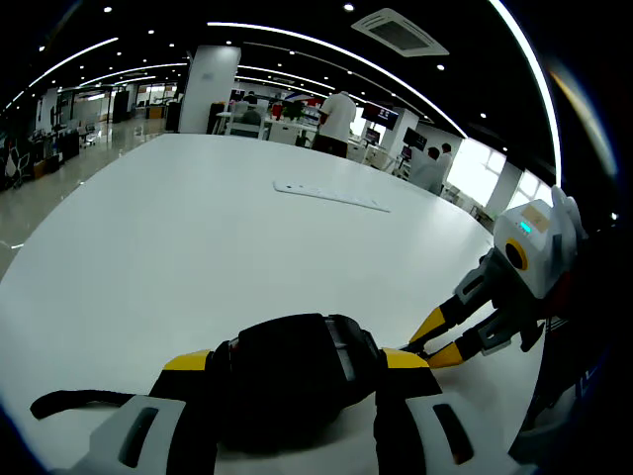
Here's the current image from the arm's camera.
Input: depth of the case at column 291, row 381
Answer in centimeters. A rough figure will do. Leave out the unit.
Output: 7
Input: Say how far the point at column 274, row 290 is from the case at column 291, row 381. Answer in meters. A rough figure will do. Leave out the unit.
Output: 0.13
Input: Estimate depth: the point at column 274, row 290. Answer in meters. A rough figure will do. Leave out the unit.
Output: 0.19
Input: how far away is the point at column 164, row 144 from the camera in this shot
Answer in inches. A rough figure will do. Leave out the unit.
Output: 19
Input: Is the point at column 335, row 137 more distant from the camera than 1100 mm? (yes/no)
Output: yes
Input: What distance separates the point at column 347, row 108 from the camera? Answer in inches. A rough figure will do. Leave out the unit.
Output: 85
